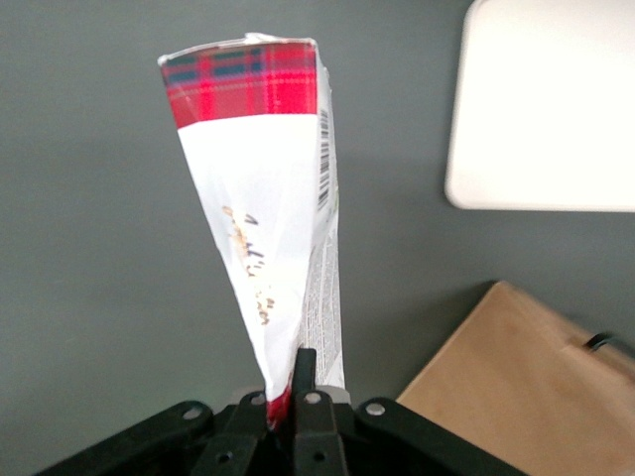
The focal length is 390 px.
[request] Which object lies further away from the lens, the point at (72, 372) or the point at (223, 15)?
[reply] The point at (72, 372).
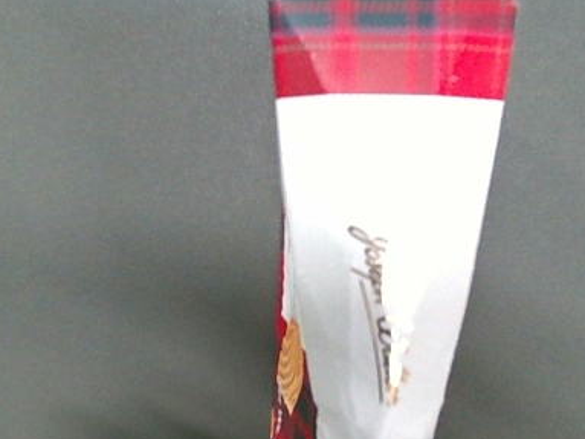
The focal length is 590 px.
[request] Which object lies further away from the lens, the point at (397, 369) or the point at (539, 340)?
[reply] The point at (539, 340).
